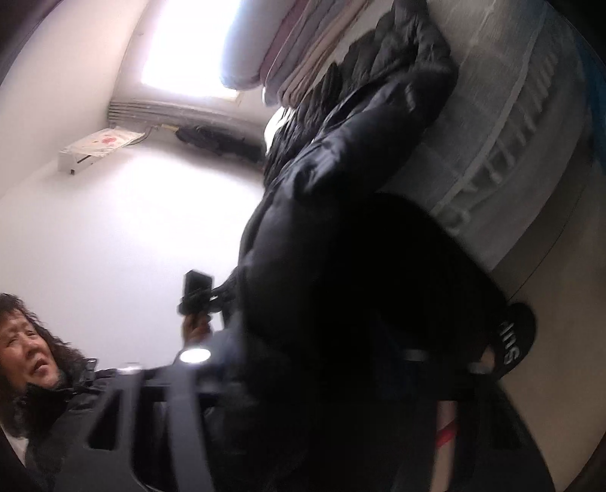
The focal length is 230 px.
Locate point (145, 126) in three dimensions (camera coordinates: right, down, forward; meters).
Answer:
(-2.012, -1.630, 2.136)

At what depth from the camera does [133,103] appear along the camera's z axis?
6.192 feet

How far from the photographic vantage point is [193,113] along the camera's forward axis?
2.202 metres

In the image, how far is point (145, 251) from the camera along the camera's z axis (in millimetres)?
1345

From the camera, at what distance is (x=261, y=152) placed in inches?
103.03

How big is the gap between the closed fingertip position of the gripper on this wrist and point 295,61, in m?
1.125

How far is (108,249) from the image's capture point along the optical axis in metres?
1.162

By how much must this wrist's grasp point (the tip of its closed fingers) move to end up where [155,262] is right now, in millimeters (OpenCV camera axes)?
(-996, 18, 1217)

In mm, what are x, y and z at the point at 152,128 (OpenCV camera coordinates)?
(-1925, -1603, 2186)

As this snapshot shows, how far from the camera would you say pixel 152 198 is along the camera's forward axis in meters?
1.673

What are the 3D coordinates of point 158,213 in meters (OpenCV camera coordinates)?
(-1.182, -0.332, 1.617)

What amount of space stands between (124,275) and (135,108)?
2.368 meters

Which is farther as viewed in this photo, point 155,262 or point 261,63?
point 155,262

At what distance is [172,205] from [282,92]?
1341mm

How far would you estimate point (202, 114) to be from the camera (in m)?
2.229

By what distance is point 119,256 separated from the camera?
1191 mm

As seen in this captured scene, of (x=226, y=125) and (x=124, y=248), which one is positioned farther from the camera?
(x=226, y=125)

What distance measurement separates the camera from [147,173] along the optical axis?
181.3 centimetres

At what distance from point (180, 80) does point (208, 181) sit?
1394 millimetres

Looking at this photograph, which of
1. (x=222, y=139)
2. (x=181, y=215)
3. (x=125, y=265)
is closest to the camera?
(x=125, y=265)

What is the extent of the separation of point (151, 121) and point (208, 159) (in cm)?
102.4

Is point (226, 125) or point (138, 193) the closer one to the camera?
point (138, 193)

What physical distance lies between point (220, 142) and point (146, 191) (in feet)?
3.934

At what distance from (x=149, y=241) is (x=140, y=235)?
0.097 m

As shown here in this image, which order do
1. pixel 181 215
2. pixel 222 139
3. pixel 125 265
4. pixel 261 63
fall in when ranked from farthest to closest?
pixel 222 139 → pixel 181 215 → pixel 125 265 → pixel 261 63
